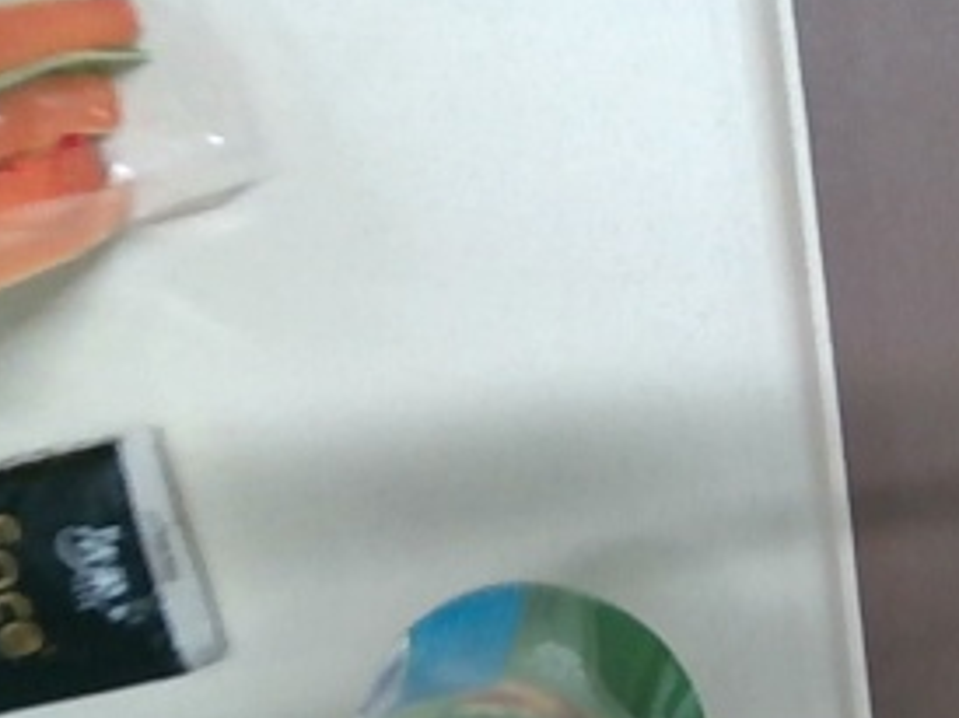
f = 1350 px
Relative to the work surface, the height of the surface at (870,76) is 0 inches.
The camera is 12 inches above the work surface.
